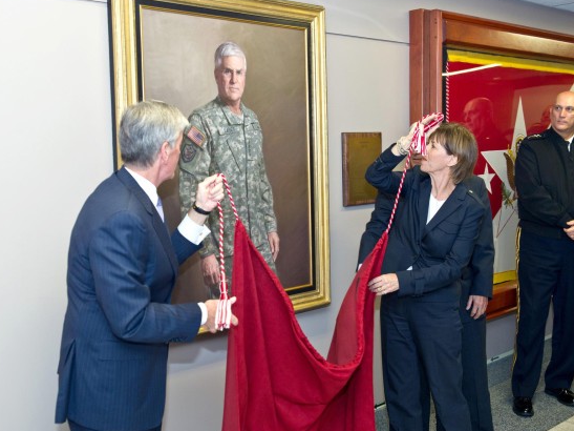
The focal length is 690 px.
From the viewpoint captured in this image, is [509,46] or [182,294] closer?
[182,294]

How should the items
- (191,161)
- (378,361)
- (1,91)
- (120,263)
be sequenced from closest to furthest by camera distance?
(120,263) < (1,91) < (191,161) < (378,361)

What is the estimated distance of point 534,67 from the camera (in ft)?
15.2

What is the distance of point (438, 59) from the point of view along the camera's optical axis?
3.75 metres

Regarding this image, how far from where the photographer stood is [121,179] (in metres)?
2.06

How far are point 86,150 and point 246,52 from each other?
0.83m

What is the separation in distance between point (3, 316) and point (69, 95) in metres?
0.80

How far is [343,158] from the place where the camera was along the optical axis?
3.45 metres

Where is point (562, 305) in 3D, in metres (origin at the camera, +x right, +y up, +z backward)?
(1.67, -0.54, -4.12)

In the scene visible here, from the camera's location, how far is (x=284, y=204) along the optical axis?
317cm

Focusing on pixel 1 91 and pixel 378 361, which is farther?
pixel 378 361

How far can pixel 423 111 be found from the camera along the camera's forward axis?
3808mm

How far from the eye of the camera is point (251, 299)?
242 cm

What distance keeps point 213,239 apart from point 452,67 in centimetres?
189

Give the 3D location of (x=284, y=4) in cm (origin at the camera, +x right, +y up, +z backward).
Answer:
(-1, 93, -304)

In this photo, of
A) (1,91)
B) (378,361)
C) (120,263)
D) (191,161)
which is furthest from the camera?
(378,361)

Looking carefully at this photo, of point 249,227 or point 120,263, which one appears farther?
point 249,227

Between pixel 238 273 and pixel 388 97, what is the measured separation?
1737 millimetres

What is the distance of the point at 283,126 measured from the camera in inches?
123

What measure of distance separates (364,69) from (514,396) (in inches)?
84.3

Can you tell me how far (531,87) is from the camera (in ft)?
15.1

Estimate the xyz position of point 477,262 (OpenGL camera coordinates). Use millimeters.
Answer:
(899, -220, -3219)

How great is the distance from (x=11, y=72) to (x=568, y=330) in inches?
135
